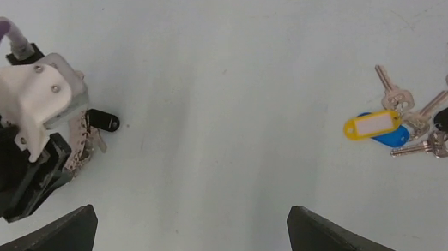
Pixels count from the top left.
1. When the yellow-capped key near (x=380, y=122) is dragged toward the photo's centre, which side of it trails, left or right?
Right
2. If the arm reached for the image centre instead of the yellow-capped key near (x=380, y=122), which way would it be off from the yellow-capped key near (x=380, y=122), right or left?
Left
